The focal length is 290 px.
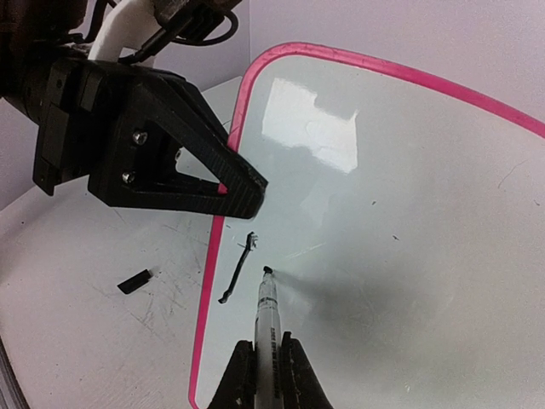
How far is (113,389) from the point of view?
0.234m

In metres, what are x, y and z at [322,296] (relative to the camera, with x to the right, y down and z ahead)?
(0.027, 0.043, 0.133)

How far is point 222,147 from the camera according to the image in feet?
0.418

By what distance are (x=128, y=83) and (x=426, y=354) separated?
0.631 feet

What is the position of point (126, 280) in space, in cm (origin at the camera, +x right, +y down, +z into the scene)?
(-16.6, 8.9, 31.7)

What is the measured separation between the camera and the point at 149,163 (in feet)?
0.458

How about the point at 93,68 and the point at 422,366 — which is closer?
the point at 93,68

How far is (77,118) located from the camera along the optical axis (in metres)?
0.104

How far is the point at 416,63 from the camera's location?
45.7 centimetres

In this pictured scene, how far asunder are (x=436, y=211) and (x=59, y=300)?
1.316ft

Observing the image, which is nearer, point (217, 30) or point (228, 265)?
point (228, 265)

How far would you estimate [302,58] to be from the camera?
0.350 feet

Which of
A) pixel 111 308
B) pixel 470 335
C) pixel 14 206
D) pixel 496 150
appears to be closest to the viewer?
pixel 496 150

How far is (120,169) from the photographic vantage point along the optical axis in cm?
12.7

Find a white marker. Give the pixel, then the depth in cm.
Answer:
(271, 320), 10.5 cm

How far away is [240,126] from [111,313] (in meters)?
0.286

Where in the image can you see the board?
(400, 214)

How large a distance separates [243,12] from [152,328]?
741 mm

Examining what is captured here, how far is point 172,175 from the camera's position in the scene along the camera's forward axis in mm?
158
